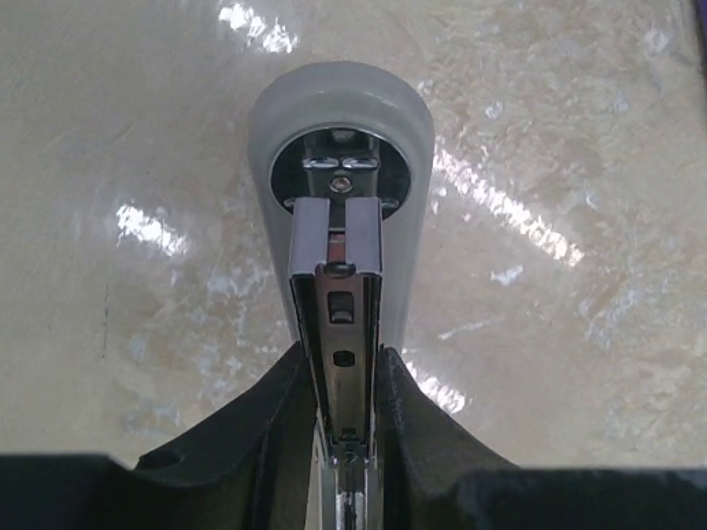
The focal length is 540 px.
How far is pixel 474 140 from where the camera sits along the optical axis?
0.191 m

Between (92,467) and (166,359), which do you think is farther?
(166,359)

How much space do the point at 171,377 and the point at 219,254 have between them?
0.175ft

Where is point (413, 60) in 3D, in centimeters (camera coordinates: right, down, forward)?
(2.0, -6.9, 18.1)

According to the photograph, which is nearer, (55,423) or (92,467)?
(92,467)

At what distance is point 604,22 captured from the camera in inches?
7.21

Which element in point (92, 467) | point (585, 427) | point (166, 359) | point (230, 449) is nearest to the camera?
point (92, 467)

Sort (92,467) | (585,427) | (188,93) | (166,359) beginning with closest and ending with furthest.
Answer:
1. (92,467)
2. (188,93)
3. (166,359)
4. (585,427)

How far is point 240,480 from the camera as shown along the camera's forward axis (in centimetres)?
6.5

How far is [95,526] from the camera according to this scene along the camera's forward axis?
0.125 feet

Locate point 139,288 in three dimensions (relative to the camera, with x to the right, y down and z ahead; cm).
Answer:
(-7.7, 0.8, 19.5)

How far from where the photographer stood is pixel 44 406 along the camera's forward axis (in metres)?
0.205

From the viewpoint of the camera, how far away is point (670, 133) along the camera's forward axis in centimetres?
19.8

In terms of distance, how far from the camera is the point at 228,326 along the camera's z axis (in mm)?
203

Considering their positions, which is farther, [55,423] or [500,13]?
[55,423]

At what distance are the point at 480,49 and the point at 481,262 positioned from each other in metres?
0.077

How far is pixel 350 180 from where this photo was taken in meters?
0.119

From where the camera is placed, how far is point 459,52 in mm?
181

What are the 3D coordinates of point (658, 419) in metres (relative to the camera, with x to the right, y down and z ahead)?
(0.141, 0.072, 0.240)

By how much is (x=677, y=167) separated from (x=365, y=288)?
0.163 m

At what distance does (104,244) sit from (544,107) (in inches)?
6.44

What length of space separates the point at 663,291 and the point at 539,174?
7.9cm

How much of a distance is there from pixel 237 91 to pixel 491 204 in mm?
99
